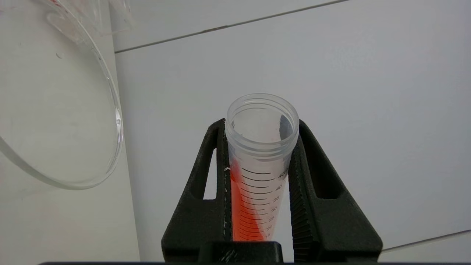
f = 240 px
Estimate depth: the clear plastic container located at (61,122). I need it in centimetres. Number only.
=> 23.6
